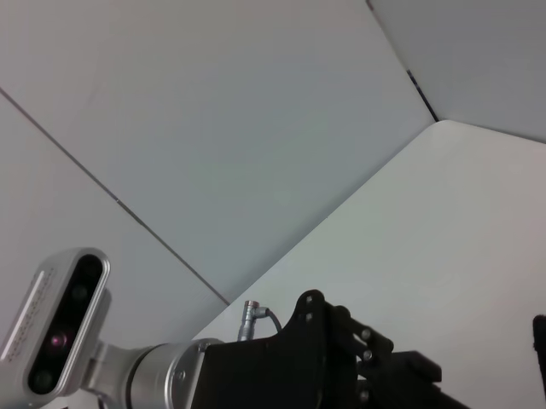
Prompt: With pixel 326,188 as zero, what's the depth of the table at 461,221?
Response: about -17.5 cm

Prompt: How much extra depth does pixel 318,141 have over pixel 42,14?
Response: about 15.9 cm

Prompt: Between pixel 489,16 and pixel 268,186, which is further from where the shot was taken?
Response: pixel 268,186

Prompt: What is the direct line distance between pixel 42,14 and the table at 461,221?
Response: about 50.1 cm

